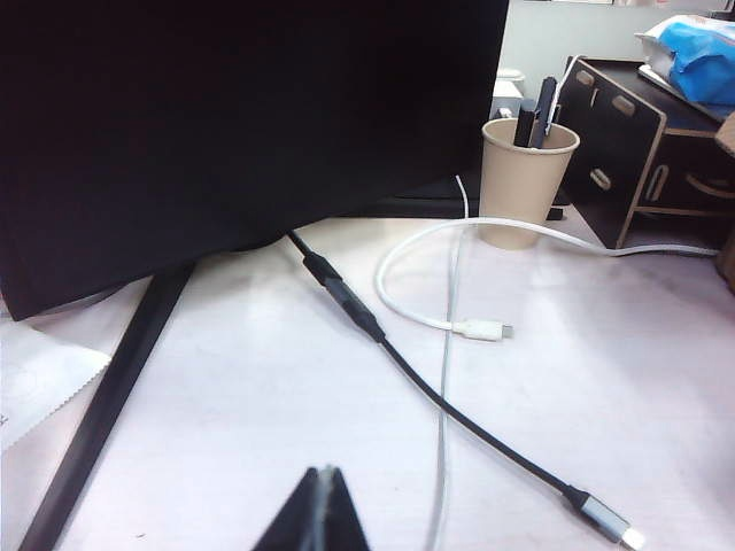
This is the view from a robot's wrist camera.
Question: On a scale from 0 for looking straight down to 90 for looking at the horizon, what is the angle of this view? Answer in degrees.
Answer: Approximately 56°.

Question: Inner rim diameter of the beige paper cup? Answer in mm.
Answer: Approximately 63mm.

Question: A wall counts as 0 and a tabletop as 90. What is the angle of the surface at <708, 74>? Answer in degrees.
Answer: Approximately 9°.

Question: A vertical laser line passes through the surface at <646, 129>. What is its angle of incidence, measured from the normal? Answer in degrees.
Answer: Approximately 89°.

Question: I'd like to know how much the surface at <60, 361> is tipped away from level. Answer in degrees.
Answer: Approximately 11°.

